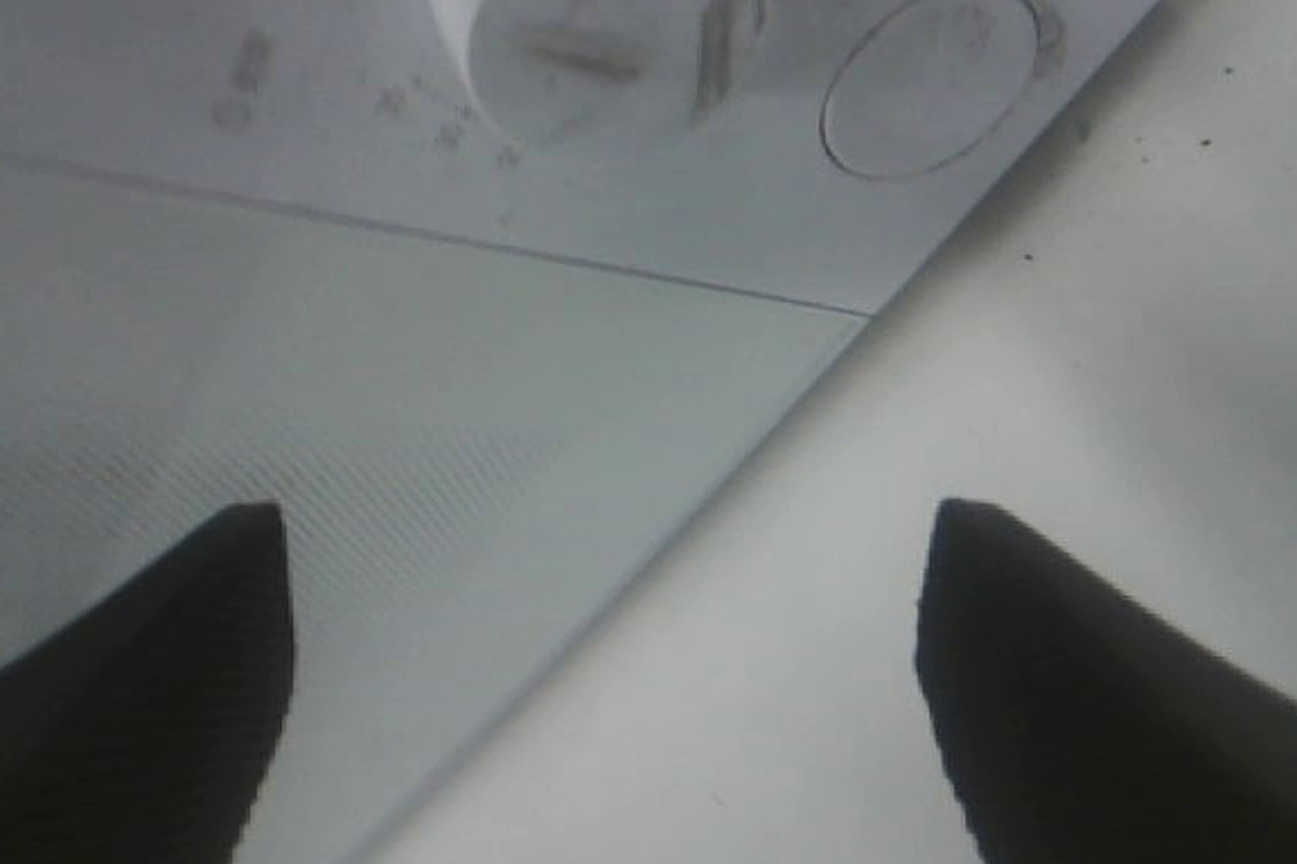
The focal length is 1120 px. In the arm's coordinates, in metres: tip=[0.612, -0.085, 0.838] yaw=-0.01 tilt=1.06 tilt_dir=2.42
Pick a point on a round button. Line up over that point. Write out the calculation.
Round button: pixel (943, 66)
Going straight down, the gripper lands at: (1116, 581)
Gap right in the image ≈ 0.007 m, after correcting for the viewing angle (in raw pixels, the point is left of the landing spot)
Gap up in the image ≈ 0.074 m
Image right, in the arm's axes = (cos(yaw), sin(yaw)) = (cos(-0.01), sin(-0.01)) = (1.000, -0.010)
Image up, in the arm's axes = (-sin(yaw), cos(yaw)) = (0.010, 1.000)
Move = gap right × image right + gap up × image up = 0.007 × (1.000, -0.010) + 0.074 × (0.010, 1.000) = (0.008, 0.074) m
New position = tip + move = (0.612, -0.085) + (0.008, 0.074) = (0.620, -0.011) m
Length of the move = √(0.008² + 0.074²) = 0.074 m
Lined up already (within 0.02 m)? 0.074 ≥ 0.02, so no
